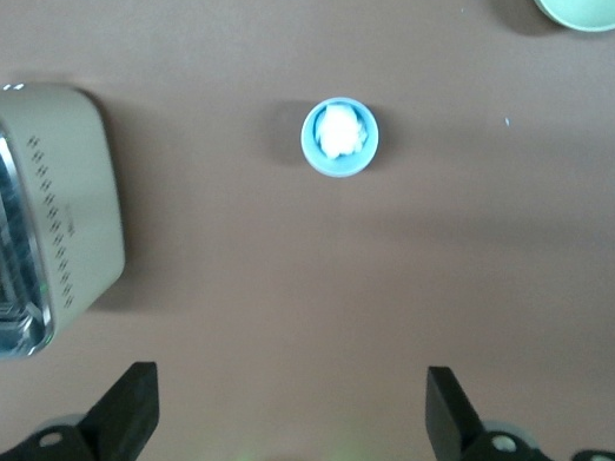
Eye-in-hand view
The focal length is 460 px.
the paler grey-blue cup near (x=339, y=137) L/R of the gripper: Right
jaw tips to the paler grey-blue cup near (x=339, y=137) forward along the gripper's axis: 0.348m
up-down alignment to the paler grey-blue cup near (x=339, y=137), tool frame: 0.121m up
